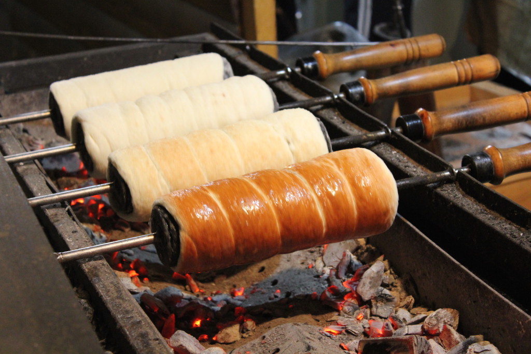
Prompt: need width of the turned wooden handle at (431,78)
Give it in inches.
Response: 1.3 inches

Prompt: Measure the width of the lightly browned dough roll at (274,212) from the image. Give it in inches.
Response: 3.3 inches

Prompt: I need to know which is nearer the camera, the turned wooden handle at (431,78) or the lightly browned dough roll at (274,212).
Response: The lightly browned dough roll

